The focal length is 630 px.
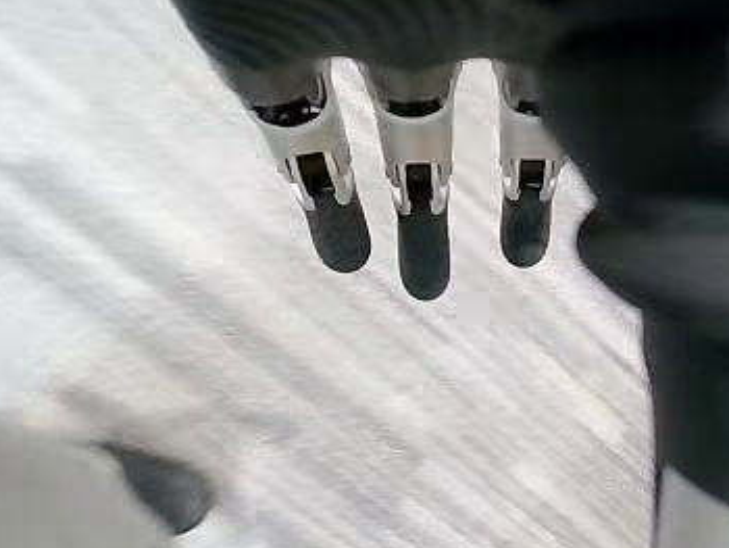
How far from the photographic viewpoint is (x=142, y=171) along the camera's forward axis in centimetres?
60.6

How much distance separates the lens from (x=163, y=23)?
648mm

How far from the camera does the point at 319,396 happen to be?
0.606 meters

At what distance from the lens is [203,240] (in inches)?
23.94

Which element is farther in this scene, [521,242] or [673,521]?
[521,242]

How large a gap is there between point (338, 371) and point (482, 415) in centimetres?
16.9

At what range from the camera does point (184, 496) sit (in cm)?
53.8

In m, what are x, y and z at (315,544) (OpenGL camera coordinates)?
(-0.047, -0.252, -0.564)

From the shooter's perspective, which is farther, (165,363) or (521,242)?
(165,363)

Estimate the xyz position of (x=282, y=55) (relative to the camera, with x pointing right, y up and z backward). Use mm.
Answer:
(-10, 28, -89)

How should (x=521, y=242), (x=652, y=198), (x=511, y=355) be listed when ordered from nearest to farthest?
(x=652, y=198) < (x=521, y=242) < (x=511, y=355)

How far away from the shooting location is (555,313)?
73.4 cm

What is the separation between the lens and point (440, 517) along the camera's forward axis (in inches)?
24.11

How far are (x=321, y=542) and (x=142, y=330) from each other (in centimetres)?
25.0

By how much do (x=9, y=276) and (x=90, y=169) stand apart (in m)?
0.112

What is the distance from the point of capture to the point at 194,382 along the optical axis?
22.47 inches

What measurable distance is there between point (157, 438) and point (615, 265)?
1.806 ft

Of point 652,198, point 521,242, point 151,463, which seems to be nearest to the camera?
point 652,198

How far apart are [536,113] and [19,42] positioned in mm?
592

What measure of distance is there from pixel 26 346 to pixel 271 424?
0.669 ft

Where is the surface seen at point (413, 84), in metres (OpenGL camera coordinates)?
(0.009, 0.034, -0.120)

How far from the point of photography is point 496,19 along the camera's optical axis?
0.064 m

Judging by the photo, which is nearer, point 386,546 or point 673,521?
point 673,521
